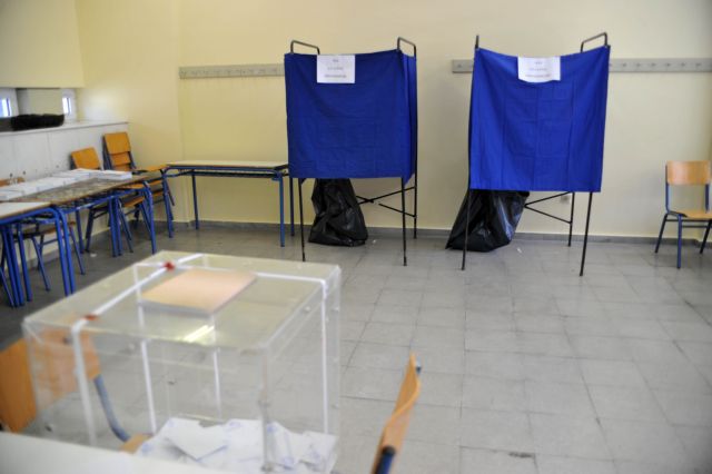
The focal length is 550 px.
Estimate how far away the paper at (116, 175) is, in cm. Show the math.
Edge pixels: (95, 173), (133, 177)
Actual size ≈ 34.4 cm
Apparent size = √((133 - 95)² + (177 - 173)²) = 38 px
Depth = focal length · actual size / apparent size = 550 · 34.4 / 38 = 497.9 cm
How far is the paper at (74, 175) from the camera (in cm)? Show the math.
Edge pixels: (54, 177), (94, 170)
Actual size ≈ 37.5 cm
Apparent size = √((94 - 54)² + (177 - 170)²) = 41 px
Depth = focal length · actual size / apparent size = 550 · 37.5 / 41 = 503.0 cm
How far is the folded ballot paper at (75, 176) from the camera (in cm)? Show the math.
Edge pixels: (53, 174), (98, 171)
Actual size ≈ 41.5 cm
Apparent size = √((98 - 53)² + (174 - 171)²) = 45 px
Depth = focal length · actual size / apparent size = 550 · 41.5 / 45 = 507.2 cm
